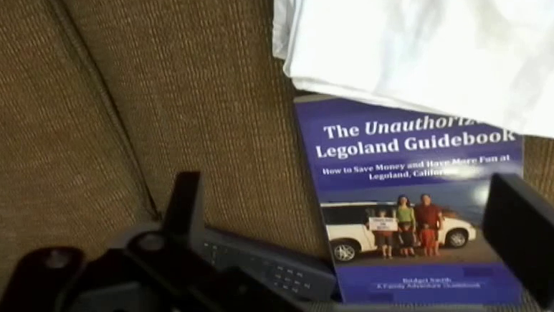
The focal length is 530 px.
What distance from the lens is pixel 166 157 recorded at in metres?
0.456

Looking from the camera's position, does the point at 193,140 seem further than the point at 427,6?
Yes

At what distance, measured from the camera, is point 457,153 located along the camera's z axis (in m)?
0.391

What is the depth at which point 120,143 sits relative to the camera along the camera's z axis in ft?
1.499

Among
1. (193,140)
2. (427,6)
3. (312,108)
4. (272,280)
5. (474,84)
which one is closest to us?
(427,6)

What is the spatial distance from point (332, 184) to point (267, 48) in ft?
0.403

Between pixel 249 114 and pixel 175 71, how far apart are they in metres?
0.066

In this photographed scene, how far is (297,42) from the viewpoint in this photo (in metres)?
0.340

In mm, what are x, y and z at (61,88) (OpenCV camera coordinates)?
(-179, -56, 426)

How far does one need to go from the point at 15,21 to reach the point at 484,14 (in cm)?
33.6

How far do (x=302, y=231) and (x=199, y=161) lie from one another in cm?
11.1

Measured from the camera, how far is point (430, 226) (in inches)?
16.96

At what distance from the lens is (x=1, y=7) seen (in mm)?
387

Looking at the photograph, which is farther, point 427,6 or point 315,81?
point 315,81

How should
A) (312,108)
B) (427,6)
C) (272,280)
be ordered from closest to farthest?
1. (427,6)
2. (312,108)
3. (272,280)

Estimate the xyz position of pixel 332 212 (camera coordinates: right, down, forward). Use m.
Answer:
(0.045, 0.046, 0.437)

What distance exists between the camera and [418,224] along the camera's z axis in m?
0.431

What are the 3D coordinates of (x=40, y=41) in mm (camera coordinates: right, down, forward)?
(-187, -90, 402)

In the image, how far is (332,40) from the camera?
0.337 meters

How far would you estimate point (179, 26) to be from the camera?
37.1cm

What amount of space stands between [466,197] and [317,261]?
0.145 meters

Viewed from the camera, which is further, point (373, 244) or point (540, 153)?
point (373, 244)

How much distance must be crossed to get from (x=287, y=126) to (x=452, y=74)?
126mm
